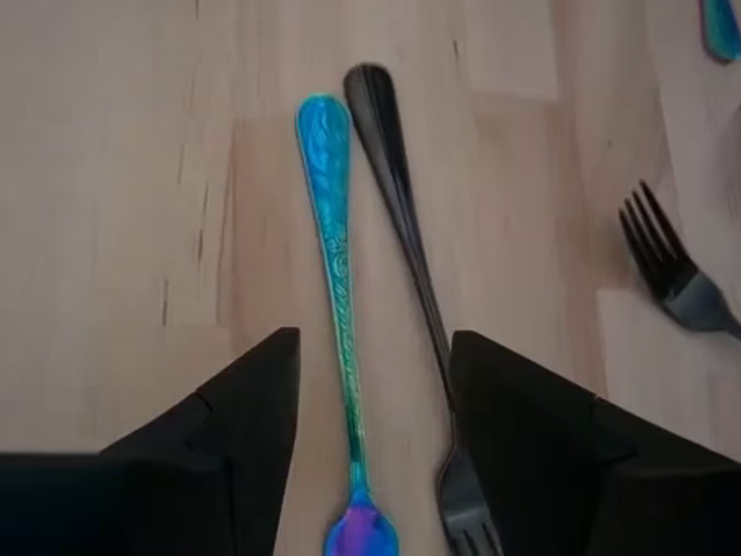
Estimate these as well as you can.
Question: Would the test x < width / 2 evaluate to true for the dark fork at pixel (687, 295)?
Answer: No.

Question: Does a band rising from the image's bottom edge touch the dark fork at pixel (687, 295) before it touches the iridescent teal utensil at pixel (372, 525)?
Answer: No.

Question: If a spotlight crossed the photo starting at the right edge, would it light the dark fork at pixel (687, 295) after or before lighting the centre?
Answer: Before.

